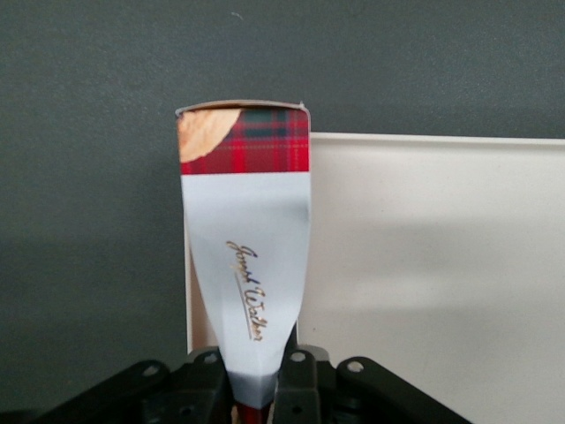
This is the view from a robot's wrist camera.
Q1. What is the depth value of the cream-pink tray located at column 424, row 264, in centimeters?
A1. 20.3

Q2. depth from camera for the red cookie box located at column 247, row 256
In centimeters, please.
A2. 11.8

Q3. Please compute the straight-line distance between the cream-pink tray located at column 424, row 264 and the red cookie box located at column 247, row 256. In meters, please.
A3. 0.128

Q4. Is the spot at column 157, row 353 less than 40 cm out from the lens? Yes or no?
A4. Yes

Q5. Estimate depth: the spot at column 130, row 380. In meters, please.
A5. 0.104

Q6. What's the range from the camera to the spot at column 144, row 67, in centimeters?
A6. 18.4

